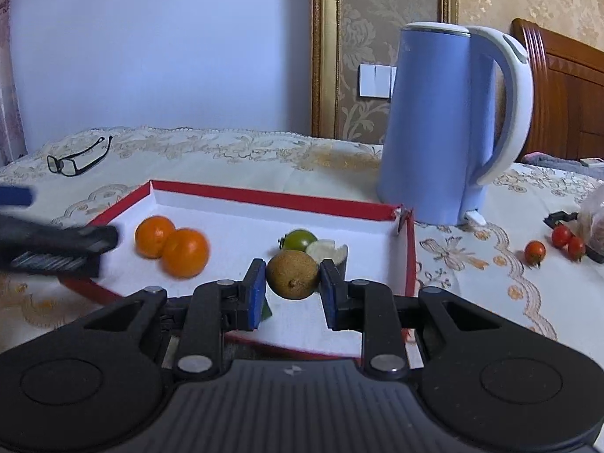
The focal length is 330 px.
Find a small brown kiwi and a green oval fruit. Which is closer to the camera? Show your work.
Small brown kiwi: at (291, 271), depth ≈ 13.1 cm
Green oval fruit: at (296, 240), depth ≈ 28.6 cm
Compare the depths: 13.1 < 28.6
Closer to the camera: small brown kiwi
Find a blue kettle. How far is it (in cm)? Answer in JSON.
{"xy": [440, 160], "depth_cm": 33.6}
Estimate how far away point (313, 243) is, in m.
0.276
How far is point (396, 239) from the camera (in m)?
0.326
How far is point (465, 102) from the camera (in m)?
0.307
